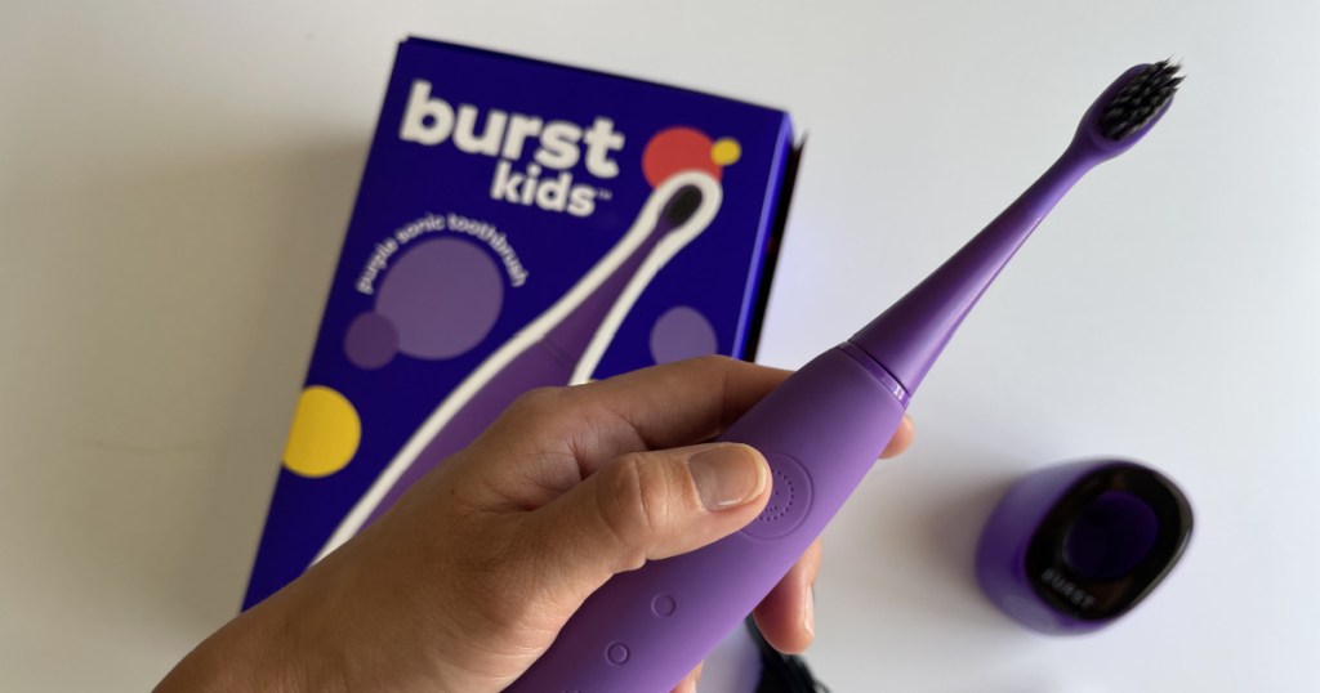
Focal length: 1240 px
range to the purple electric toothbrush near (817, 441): 0.268 m
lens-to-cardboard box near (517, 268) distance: 0.349 m
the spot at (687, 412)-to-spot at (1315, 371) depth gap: 0.058 m
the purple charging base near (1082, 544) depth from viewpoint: 0.345 m
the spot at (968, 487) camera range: 0.364 m
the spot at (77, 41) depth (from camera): 0.407 m
